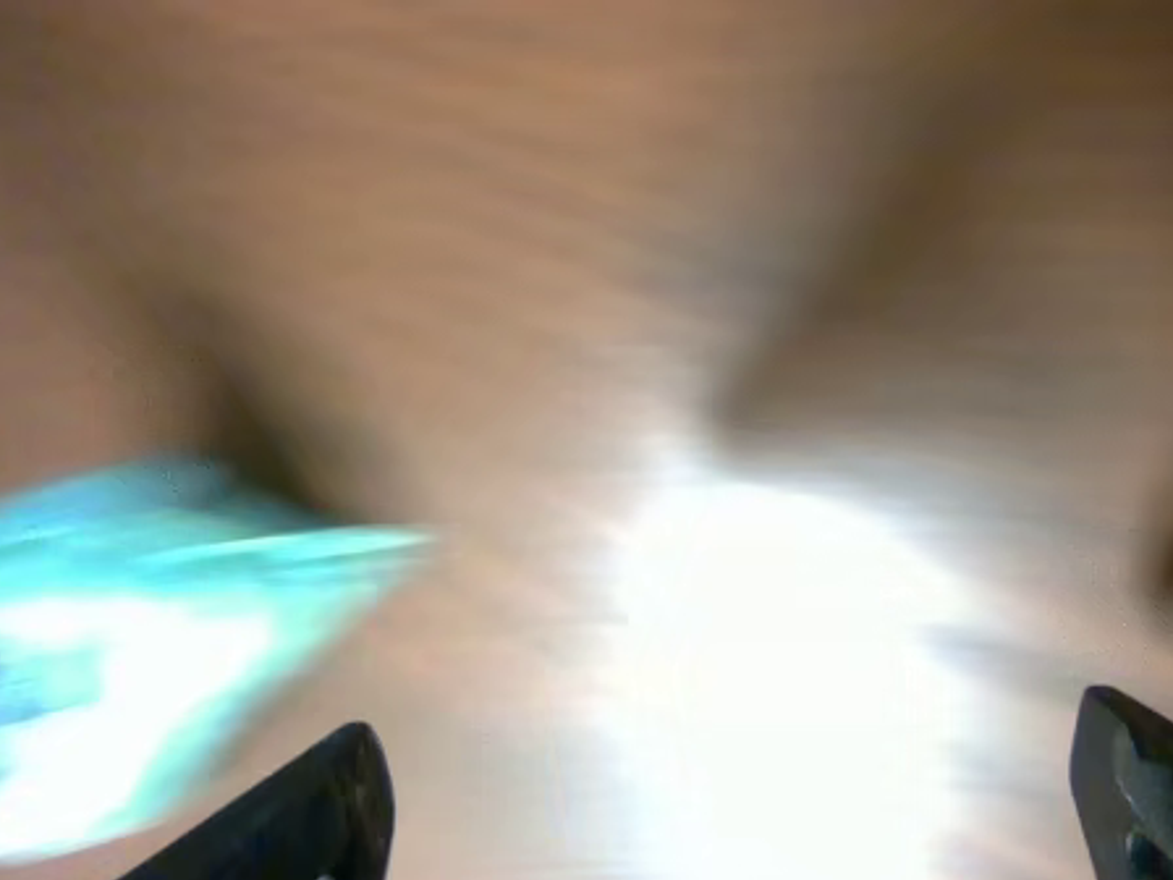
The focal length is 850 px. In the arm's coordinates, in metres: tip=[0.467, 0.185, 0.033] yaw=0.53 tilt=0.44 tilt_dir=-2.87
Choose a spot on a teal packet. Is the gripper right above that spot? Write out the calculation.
Teal packet: at (116, 603)
Going straight down, the gripper lands at: (815, 619)
Gap right in the picture ≈ -0.109 m
Gap up in the picture ≈ -0.004 m
Picture right, in the arm's axes = (cos(yaw), sin(yaw)) = (cos(0.53), sin(0.53)) = (0.863, 0.506)
Picture up, in the arm's axes = (-sin(yaw), cos(yaw)) = (-0.506, 0.863)
Move = gap right * picture right + gap up * picture up = -0.109 * (0.863, 0.506) + (-0.004) * (-0.506, 0.863) = (-0.092, -0.059) m
Target = tip + move = (0.467, 0.185) + (-0.092, -0.059) = (0.375, 0.126) m
Distance to move = sqrt((-0.092)^2 + (-0.059)^2) = 0.109 m
Lined up (within 0.02 m)? 0.109 >= 0.02, so no
